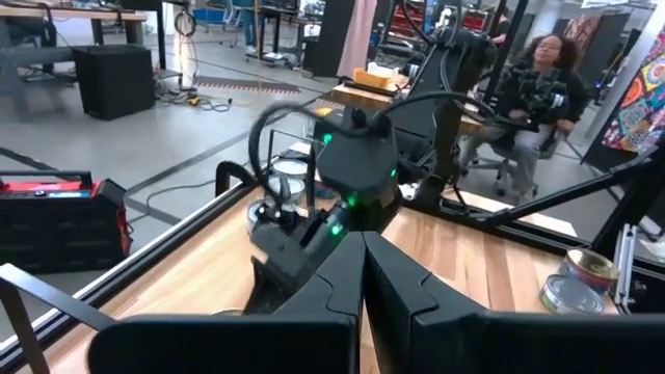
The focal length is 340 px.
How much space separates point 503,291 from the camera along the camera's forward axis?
0.582 meters

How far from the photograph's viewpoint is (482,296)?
563 millimetres

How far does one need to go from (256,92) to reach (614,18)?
4.446m

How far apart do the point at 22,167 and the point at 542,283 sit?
2.888 m

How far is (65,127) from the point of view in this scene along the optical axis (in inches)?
109.09

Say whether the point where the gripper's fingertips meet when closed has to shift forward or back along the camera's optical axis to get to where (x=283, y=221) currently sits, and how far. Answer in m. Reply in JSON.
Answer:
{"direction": "forward", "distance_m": 0.231}

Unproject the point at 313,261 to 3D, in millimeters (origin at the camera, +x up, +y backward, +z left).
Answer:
(-64, -301, 19)

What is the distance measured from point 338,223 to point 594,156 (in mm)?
4594

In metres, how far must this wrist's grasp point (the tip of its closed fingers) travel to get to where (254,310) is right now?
0.210

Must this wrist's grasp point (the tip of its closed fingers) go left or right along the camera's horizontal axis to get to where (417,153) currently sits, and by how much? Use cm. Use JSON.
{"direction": "right", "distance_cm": 7.6}

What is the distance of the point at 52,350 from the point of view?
1.201ft

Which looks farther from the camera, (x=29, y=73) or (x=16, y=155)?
(x=29, y=73)

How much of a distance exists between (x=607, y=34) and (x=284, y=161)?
16.293ft

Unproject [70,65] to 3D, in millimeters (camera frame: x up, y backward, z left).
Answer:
(1197, -3213, 2551)

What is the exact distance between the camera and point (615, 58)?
397.1 centimetres

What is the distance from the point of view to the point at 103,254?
1.490 m

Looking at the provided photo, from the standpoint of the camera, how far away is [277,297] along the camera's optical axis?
27.7 centimetres

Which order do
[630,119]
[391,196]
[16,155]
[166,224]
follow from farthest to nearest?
[630,119] → [16,155] → [166,224] → [391,196]

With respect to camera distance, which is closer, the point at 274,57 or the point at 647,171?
the point at 647,171

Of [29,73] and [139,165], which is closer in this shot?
[139,165]

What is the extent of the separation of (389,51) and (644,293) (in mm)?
2859

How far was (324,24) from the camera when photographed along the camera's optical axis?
17.206 feet

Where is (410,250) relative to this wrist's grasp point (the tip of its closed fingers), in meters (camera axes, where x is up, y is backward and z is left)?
(-0.097, -0.532, -0.135)

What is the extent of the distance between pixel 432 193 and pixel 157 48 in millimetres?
4484

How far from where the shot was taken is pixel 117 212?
1431 mm

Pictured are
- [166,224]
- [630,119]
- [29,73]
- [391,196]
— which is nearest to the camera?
[391,196]

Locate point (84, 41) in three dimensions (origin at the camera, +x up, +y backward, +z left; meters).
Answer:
(1.468, -3.280, 2.461)
